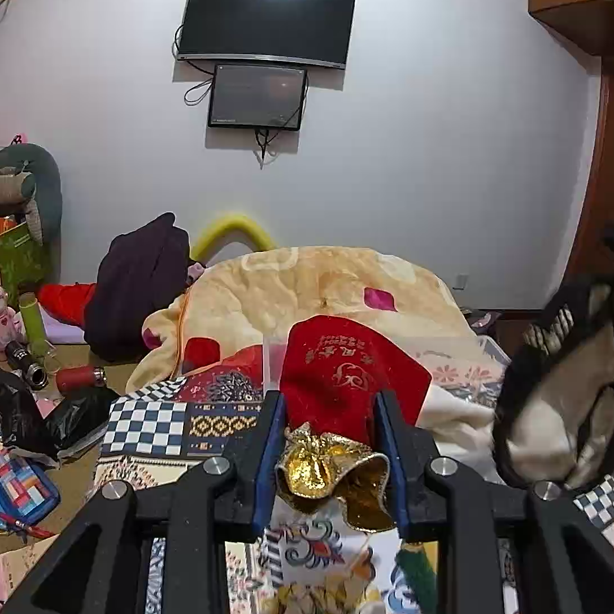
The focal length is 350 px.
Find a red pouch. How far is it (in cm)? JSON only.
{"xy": [347, 372], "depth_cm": 13.1}
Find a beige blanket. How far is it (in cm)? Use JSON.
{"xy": [310, 286], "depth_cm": 84.5}
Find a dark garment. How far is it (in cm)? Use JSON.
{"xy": [135, 282], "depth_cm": 74.5}
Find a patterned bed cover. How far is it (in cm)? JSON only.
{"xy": [152, 433], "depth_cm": 29.0}
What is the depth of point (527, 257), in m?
2.007
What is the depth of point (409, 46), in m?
1.270
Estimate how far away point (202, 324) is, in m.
0.691
